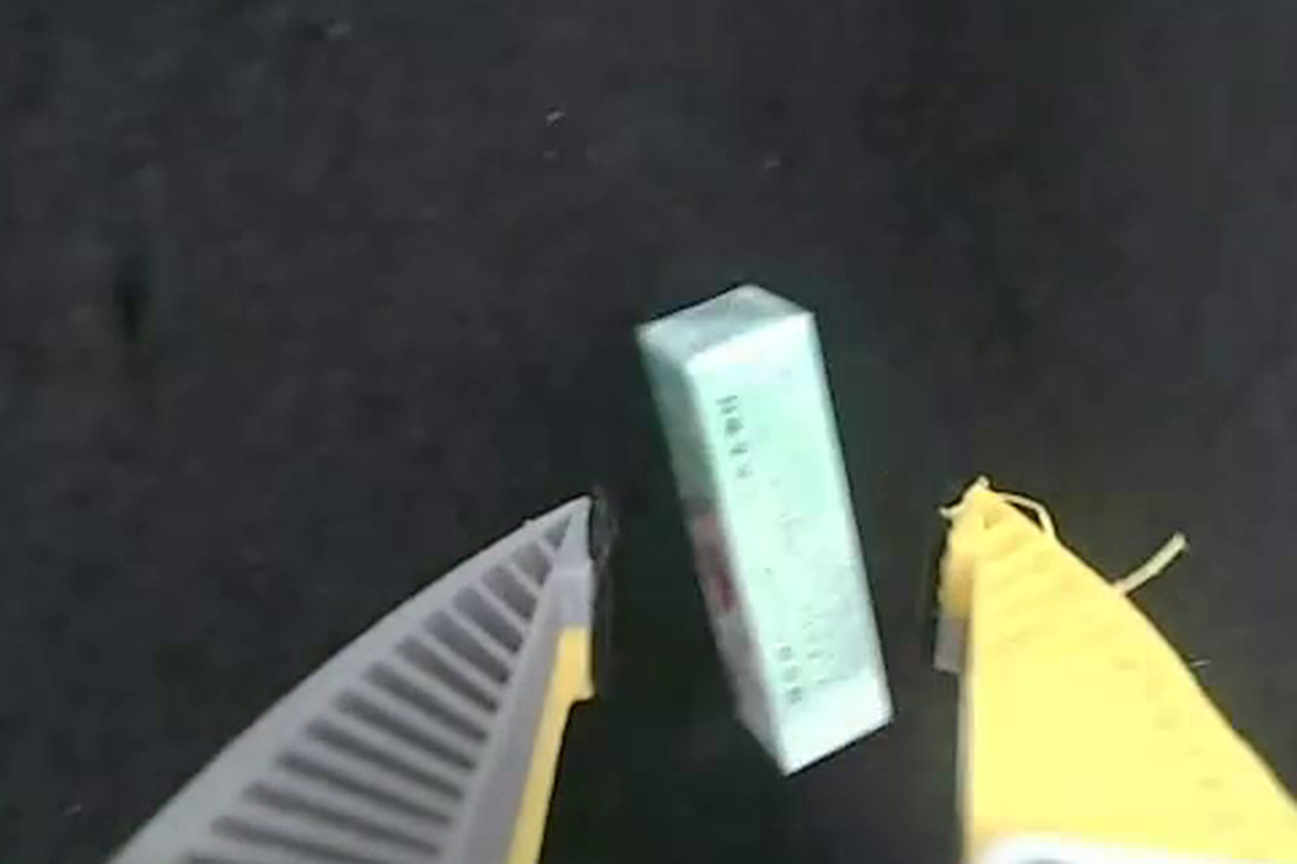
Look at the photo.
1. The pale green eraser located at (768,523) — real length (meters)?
Roughly 0.064 m.
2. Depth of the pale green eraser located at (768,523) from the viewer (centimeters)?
Approximately 15.4 cm.
